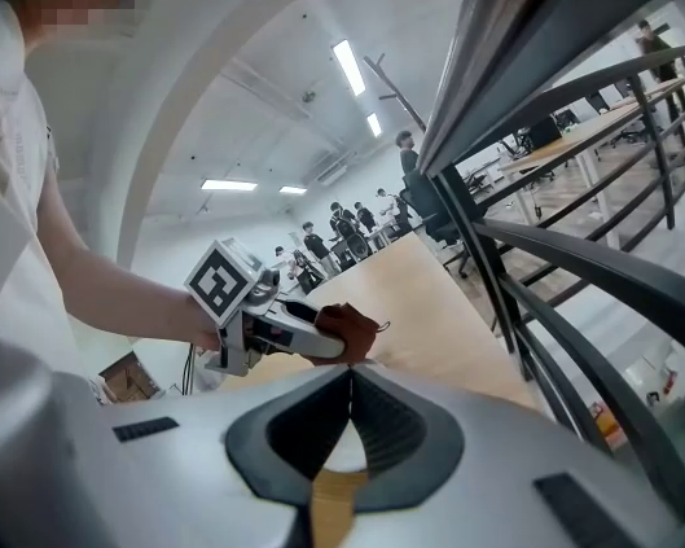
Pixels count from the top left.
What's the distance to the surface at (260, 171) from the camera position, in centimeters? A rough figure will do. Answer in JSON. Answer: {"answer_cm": 400}
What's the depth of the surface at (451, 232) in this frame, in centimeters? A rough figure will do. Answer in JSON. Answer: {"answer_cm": 180}
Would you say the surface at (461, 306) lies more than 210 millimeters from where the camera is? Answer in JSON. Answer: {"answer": true}
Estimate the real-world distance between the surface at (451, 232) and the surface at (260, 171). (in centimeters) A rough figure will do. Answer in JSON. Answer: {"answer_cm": 417}
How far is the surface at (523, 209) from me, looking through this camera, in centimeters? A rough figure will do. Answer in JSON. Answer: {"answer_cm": 131}
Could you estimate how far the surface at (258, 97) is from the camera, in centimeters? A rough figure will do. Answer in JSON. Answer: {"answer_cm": 215}
